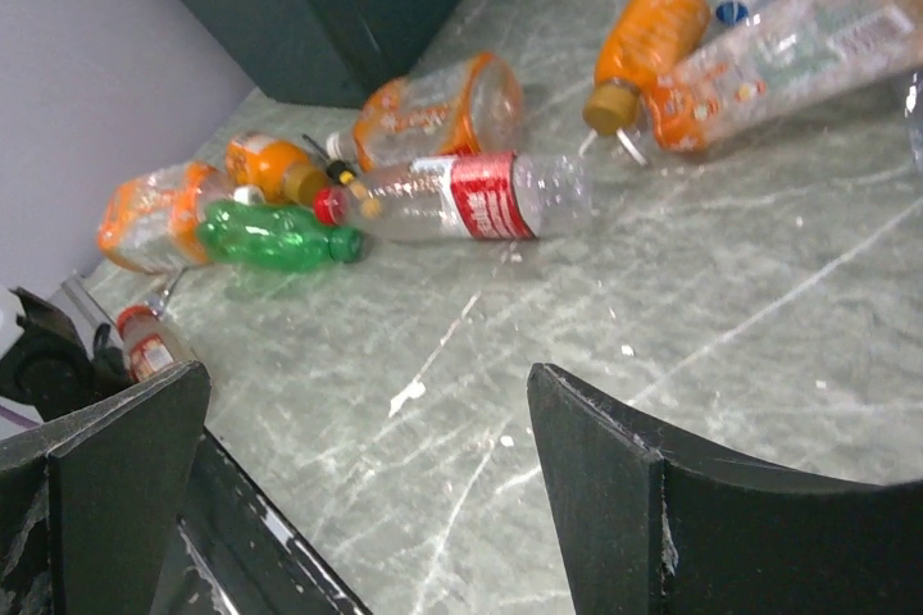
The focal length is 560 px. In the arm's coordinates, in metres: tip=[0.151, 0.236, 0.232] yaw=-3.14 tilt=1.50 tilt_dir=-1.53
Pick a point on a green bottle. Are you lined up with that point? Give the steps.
Green bottle: pixel (276, 237)
Spot straight below the gripper: (565, 542)
Offset right in the picture ≈ -0.197 m
Offset up in the picture ≈ 0.263 m
Picture right, in the arm's axes = (cos(yaw), sin(yaw)) = (cos(-3.14), sin(-3.14)) = (-1.000, -0.002)
Picture up, in the arm's axes = (-sin(yaw), cos(yaw)) = (0.002, -1.000)
Move = offset right × picture right + offset up × picture up = -0.197 × (-1.000, -0.002) + 0.263 × (0.002, -1.000) = (0.198, -0.263) m
Target = tip + move = (0.151, 0.236) + (0.198, -0.263) = (0.349, -0.027) m
Length of the move = √(0.198² + (-0.263)²) = 0.329 m
Lined up (within 0.02 m)? 0.329 ≥ 0.02, so no
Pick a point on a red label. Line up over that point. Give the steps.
Red label: pixel (482, 192)
Spot straight below the gripper: (565, 542)
Offset right in the picture ≈ -0.004 m
Offset up in the picture ≈ 0.217 m
Picture right, in the arm's axes = (cos(yaw), sin(yaw)) = (cos(-3.14), sin(-3.14)) = (-1.000, -0.002)
Picture up, in the arm's axes = (-sin(yaw), cos(yaw)) = (0.002, -1.000)
Move = offset right × picture right + offset up × picture up = -0.004 × (-1.000, -0.002) + 0.217 × (0.002, -1.000) = (0.004, -0.217) m
Target = tip + move = (0.151, 0.236) + (0.004, -0.217) = (0.155, 0.019) m
Length of the move = √(0.004² + (-0.217)²) = 0.217 m
Lined up before moving (within 0.02 m)? 0.217 ≥ 0.02, so no
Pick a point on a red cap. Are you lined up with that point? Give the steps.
Red cap: pixel (328, 205)
Spot straight below the gripper: (565, 542)
Offset right in the picture ≈ -0.139 m
Offset up in the picture ≈ 0.270 m
Picture right, in the arm's axes = (cos(yaw), sin(yaw)) = (cos(-3.14), sin(-3.14)) = (-1.000, -0.002)
Picture up, in the arm's axes = (-sin(yaw), cos(yaw)) = (0.002, -1.000)
Move = offset right × picture right + offset up × picture up = -0.139 × (-1.000, -0.002) + 0.270 × (0.002, -1.000) = (0.140, -0.270) m
Target = tip + move = (0.151, 0.236) + (0.140, -0.270) = (0.291, -0.034) m
Length of the move = √(0.140² + (-0.270)²) = 0.304 m
Lined up (within 0.02 m)? 0.304 ≥ 0.02, so no
